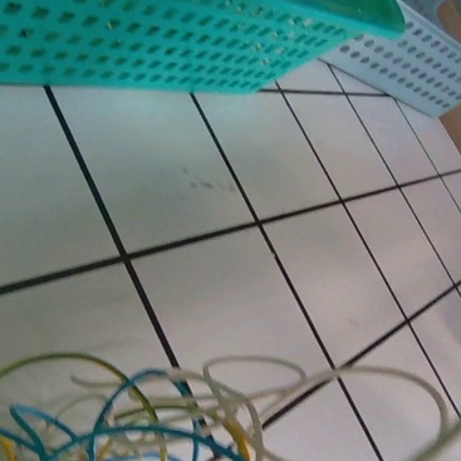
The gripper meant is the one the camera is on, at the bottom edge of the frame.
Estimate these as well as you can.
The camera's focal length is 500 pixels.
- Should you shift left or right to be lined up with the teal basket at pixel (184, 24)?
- Left
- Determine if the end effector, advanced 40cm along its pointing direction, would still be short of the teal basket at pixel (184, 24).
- No
